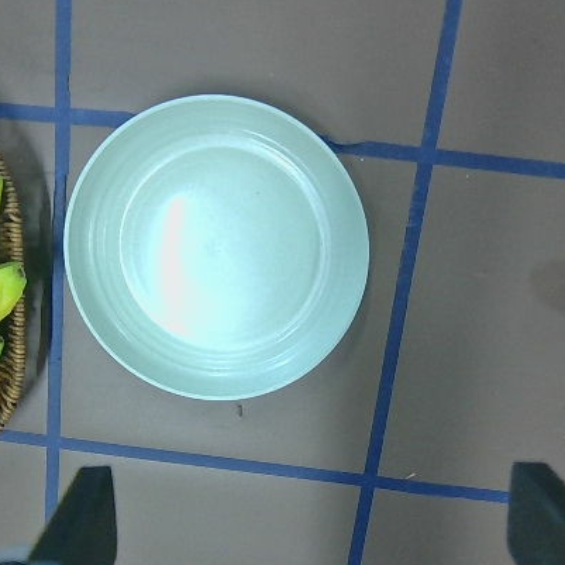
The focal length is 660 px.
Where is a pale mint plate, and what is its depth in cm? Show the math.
Pixel: (216, 231)
Edge pixels: (107, 139), (324, 356)
Size in pixels = √((324 − 107)² + (356 − 139)²) = 307 px
Physical size ≈ 19.7 cm
Distance = focal length × physical size / size in pixels = 660 × 19.7 / 307 = 42.4 cm
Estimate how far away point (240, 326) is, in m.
0.456
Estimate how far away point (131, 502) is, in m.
0.510
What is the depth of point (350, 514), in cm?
50.3
